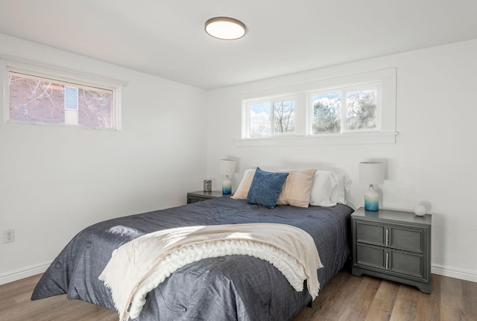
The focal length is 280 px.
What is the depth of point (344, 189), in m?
3.217
